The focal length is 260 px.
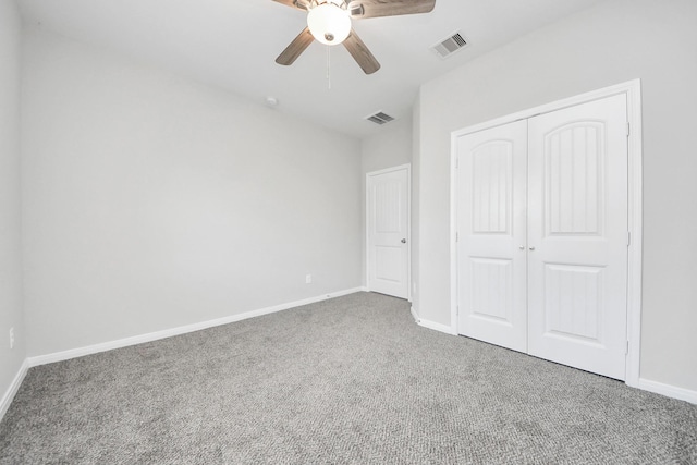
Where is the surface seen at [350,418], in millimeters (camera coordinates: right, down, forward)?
(9, 1046, 1454)

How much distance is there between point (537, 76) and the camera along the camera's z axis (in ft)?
7.04

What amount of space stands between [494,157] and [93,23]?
139 inches

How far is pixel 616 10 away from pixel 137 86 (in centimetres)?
396

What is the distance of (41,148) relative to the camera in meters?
2.07

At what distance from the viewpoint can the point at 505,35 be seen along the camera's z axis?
7.15ft

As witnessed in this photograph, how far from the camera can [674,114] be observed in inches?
64.1

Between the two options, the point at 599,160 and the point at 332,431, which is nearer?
the point at 332,431

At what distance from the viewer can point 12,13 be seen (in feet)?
5.96

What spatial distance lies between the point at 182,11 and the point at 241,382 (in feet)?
9.10

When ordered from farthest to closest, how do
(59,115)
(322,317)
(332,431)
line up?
(322,317) → (59,115) → (332,431)

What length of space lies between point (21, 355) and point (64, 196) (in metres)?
1.23

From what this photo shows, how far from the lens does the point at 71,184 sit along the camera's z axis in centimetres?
219

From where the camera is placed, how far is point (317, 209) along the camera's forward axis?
13.1 feet

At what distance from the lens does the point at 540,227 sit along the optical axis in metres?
2.15

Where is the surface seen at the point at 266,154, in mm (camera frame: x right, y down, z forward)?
(-1087, -1036, 3420)

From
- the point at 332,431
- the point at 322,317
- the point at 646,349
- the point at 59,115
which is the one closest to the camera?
the point at 332,431

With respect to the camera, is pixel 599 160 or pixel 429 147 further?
pixel 429 147

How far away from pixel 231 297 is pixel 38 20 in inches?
113

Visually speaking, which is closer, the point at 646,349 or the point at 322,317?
the point at 646,349

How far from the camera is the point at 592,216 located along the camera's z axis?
1.92 m

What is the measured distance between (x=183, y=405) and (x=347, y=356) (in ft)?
3.87

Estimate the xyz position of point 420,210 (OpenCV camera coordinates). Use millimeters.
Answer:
(823, -248, 2941)
